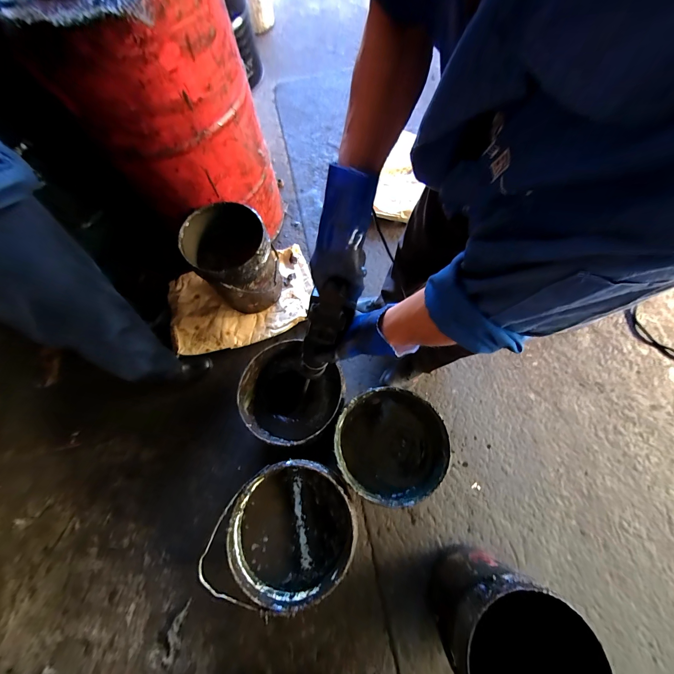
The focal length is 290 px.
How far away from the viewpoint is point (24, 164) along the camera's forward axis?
23.07 inches

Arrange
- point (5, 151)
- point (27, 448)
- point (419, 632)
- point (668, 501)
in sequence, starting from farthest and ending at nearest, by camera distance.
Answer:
point (27, 448)
point (668, 501)
point (419, 632)
point (5, 151)

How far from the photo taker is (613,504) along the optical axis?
3.567 feet

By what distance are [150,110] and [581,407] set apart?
1802 millimetres

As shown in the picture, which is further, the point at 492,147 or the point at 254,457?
the point at 254,457

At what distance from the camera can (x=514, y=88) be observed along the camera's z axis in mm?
163

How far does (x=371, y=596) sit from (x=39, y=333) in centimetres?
126.4

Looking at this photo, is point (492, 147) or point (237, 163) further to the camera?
point (237, 163)

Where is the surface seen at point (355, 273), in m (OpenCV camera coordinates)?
(0.028, -0.097, 0.447)

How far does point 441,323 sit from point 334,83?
7.764ft

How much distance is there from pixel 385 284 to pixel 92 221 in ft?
4.016

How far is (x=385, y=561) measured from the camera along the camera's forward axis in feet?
3.382

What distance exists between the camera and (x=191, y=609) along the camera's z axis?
1.018m

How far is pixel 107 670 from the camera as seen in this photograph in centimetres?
96.8

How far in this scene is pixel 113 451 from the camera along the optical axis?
120.1 centimetres

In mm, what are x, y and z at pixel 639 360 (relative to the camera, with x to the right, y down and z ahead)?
(1317, 103, 1277)

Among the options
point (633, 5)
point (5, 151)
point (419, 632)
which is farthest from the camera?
point (419, 632)

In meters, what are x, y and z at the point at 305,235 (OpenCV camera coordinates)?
(-0.161, -0.524, 1.513)

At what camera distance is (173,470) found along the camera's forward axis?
3.865ft

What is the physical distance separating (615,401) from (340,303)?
1.404 metres

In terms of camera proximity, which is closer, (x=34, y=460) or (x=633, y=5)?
(x=633, y=5)

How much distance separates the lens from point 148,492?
1.155 meters

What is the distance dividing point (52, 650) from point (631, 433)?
2278mm
